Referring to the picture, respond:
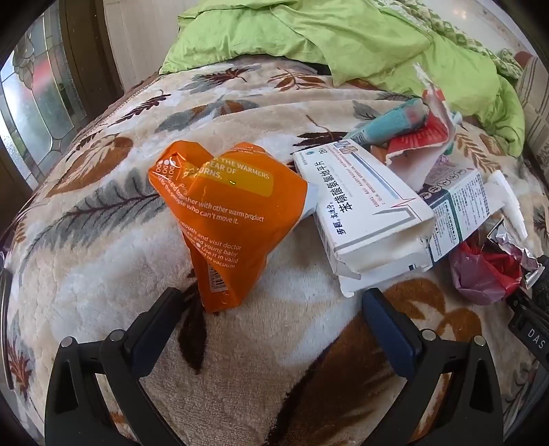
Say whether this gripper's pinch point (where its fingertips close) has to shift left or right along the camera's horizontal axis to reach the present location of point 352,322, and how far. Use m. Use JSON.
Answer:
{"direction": "right", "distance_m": 0.041}

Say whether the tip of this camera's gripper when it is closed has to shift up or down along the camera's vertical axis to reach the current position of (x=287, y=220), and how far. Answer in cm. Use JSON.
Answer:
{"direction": "up", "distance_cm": 3.8}

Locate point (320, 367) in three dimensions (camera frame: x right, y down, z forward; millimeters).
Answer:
(22, 65, 82)

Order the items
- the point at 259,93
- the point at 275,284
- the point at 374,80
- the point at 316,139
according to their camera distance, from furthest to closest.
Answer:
the point at 374,80 → the point at 259,93 → the point at 316,139 → the point at 275,284

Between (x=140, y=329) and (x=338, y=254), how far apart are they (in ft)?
0.28

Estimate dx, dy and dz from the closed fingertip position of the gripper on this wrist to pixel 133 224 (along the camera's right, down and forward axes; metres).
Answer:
(-0.103, -0.038, 0.001)

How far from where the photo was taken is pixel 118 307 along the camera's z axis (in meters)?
0.09

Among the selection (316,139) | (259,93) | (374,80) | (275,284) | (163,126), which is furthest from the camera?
(374,80)

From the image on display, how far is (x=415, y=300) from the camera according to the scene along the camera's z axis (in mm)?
100

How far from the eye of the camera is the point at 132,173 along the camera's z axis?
0.493 ft

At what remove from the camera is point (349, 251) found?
0.262 ft

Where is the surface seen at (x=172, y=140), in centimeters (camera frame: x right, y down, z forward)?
(-10.6, -9.3, 19.0)

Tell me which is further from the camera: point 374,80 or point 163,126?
point 374,80

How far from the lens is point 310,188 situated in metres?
0.10

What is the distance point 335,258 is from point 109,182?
19.3cm

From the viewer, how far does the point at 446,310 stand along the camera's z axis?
93 millimetres

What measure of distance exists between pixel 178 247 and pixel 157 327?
0.06 meters

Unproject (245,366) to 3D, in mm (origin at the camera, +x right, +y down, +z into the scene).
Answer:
(-13, 64, 83)

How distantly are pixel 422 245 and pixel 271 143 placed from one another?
0.15 metres

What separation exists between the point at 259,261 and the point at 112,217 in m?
0.13

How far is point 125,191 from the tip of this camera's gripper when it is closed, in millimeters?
144

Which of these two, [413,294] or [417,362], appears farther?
[413,294]

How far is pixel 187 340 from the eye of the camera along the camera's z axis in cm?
8.9

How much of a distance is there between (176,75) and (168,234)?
49.3cm

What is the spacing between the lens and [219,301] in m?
0.10

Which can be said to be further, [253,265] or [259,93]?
[259,93]

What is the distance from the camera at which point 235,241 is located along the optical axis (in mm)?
77
